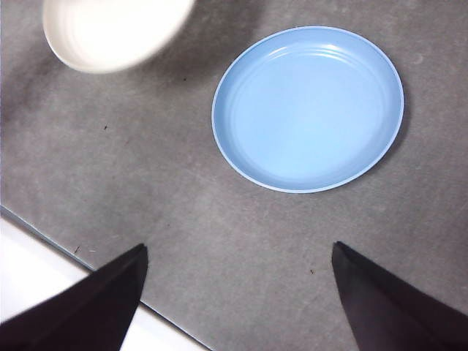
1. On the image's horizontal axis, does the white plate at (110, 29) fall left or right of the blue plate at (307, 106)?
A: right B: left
B
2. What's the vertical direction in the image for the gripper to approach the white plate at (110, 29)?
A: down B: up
B
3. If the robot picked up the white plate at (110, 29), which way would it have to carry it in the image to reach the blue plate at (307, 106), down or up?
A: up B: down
B
